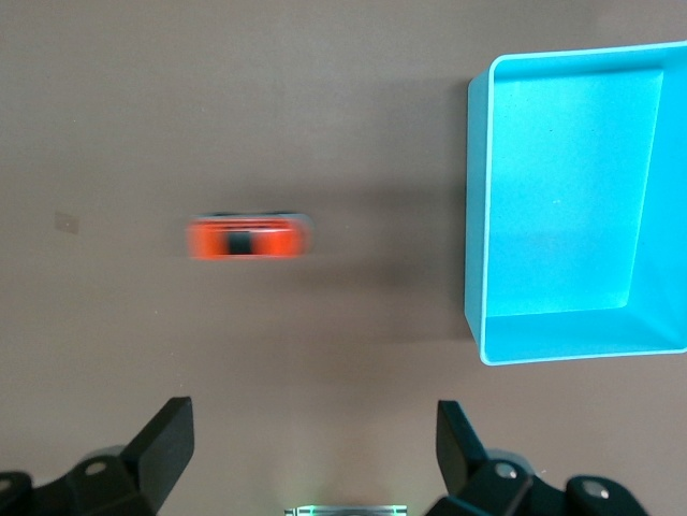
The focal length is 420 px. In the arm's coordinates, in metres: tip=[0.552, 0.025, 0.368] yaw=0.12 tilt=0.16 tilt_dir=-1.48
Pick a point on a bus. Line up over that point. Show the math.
Bus: at (248, 238)
Spot straight below the gripper: (335, 224)
Gap right in the image ~ -0.104 m
Gap up in the image ~ -0.009 m
Image right, in the arm's axes = (cos(yaw), sin(yaw)) = (cos(0.12), sin(0.12)) = (0.993, 0.120)
Image up, in the arm's axes = (-sin(yaw), cos(yaw)) = (-0.120, 0.993)
Move = gap right * image right + gap up * image up = -0.104 * (0.993, 0.120) + (-0.009) * (-0.120, 0.993) = (-0.102, -0.021) m
New position = tip + move = (0.552, 0.025) + (-0.102, -0.021) = (0.450, 0.004) m
Length of the move = sqrt((-0.102)**2 + (-0.021)**2) = 0.104 m
Lined up already (within 0.02 m)? 0.104 >= 0.02, so no
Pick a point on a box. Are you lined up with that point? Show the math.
Box: at (579, 338)
Spot straight below the gripper: (335, 224)
Gap right in the image ~ 0.288 m
Gap up in the image ~ -0.125 m
Image right, in the arm's axes = (cos(yaw), sin(yaw)) = (cos(0.12), sin(0.12)) = (0.993, 0.120)
Image up, in the arm's axes = (-sin(yaw), cos(yaw)) = (-0.120, 0.993)
Move = gap right * image right + gap up * image up = 0.288 * (0.993, 0.120) + (-0.125) * (-0.120, 0.993) = (0.301, -0.090) m
New position = tip + move = (0.552, 0.025) + (0.301, -0.090) = (0.853, -0.065) m
Length of the move = sqrt(0.301**2 + (-0.090)**2) = 0.314 m
Lined up (within 0.02 m)? 0.314 >= 0.02, so no
